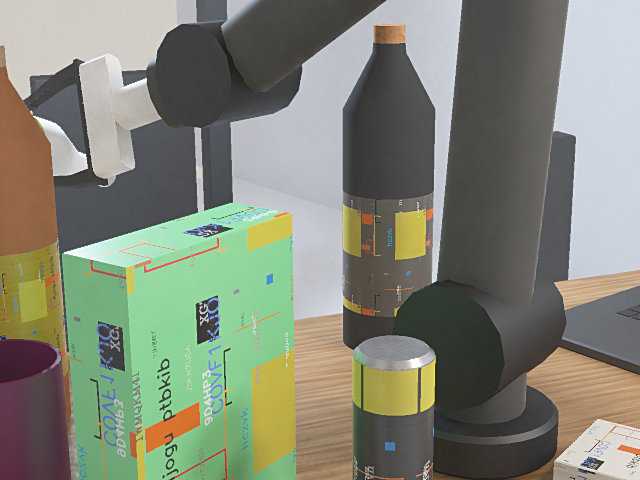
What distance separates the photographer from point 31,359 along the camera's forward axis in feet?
2.59

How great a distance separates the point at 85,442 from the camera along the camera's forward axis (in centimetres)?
68.3

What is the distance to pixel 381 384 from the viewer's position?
672 mm

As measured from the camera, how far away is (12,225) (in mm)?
826

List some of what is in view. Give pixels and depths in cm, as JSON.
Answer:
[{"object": "bottle", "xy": [386, 188], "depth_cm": 99.5}]

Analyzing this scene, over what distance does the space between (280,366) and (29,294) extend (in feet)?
0.73

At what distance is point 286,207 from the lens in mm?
4821

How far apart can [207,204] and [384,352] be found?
2.04m

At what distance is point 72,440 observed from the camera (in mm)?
868

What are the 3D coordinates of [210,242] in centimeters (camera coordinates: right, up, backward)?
(-6.9, -0.2, -68.1)

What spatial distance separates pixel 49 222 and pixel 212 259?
0.22m

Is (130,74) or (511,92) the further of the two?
(130,74)

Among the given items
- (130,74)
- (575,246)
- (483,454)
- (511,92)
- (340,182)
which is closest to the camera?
(511,92)

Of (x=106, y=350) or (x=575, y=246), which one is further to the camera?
(x=575, y=246)

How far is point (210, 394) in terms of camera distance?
2.310 feet

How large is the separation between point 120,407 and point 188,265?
9.6 centimetres

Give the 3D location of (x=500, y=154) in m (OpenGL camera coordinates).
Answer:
(0.126, 0.060, -0.749)

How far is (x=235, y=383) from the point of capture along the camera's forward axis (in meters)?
0.72
